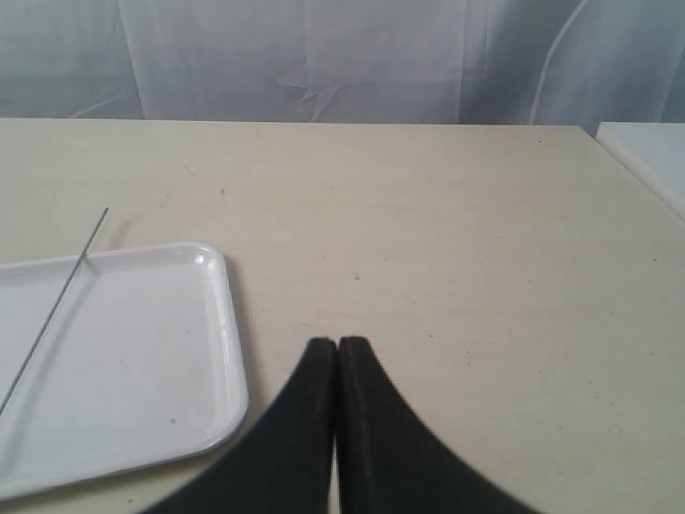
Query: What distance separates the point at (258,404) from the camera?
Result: About 0.313m from the camera.
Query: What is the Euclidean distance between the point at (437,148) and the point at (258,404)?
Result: roughly 0.398m
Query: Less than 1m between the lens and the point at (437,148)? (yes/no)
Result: yes
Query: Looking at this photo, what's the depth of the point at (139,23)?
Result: Around 0.714m.
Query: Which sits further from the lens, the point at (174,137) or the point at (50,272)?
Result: The point at (174,137) is farther.
